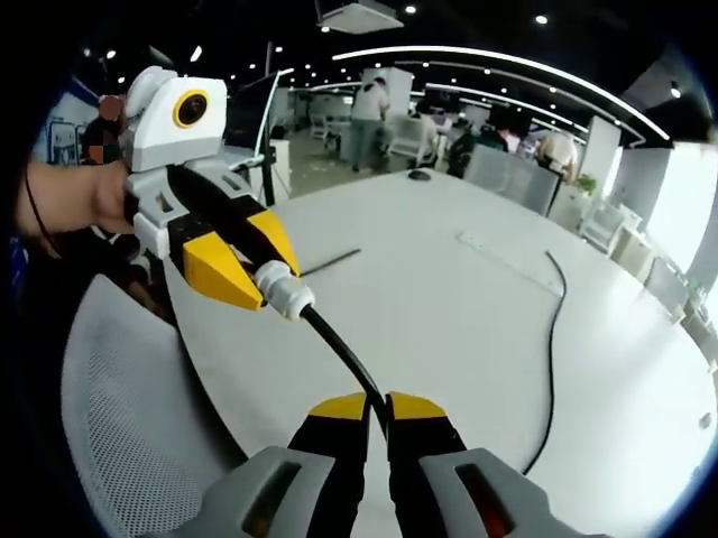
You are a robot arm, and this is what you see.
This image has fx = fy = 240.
the gland at (283,289) depth estimate: 10.5 cm
the surface at (309,124) depth (from camera): 439.5 cm
distance camera to the surface at (330,296): 36.3 cm
farther from camera (the surface at (366,77) vs the surface at (264,126)): The surface at (366,77)
depth margin the surface at (569,278) over the surface at (562,351): 17.5 cm
